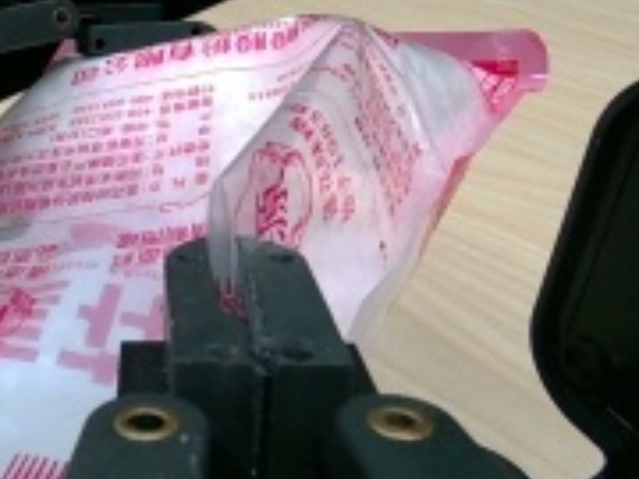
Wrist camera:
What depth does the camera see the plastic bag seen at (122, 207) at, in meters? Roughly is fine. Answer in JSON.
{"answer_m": 0.16}
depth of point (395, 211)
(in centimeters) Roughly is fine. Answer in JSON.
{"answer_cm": 17}
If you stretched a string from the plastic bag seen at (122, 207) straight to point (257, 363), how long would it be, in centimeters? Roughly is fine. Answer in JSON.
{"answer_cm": 9}
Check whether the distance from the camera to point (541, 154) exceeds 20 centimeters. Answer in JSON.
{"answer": true}
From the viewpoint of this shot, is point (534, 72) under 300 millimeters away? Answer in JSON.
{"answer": true}
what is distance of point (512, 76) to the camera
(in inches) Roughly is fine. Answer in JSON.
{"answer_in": 8}
